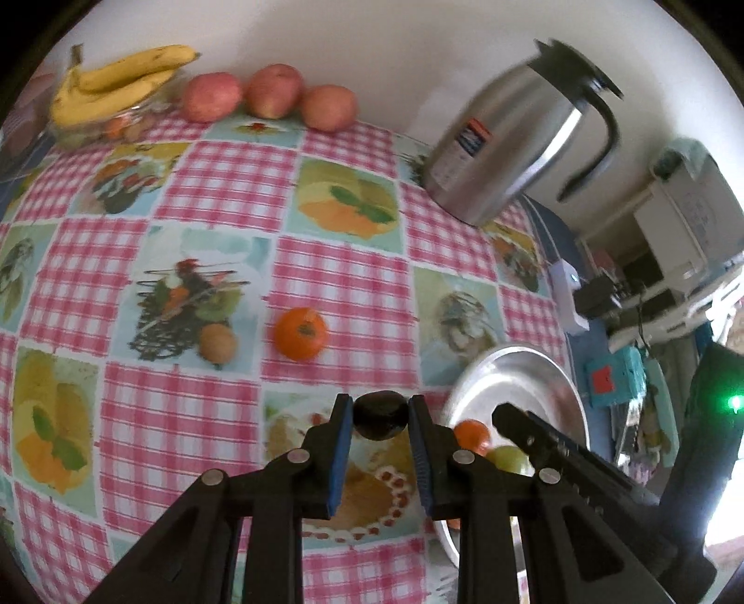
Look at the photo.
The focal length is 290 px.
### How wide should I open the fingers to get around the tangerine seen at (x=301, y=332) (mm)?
Probably around 35 mm.

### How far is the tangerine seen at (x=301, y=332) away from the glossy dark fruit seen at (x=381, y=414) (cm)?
About 7.8 cm apart.

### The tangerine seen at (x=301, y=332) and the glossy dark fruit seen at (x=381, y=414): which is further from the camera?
My answer is the tangerine.

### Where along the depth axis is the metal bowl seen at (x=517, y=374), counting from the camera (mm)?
267 mm from the camera.

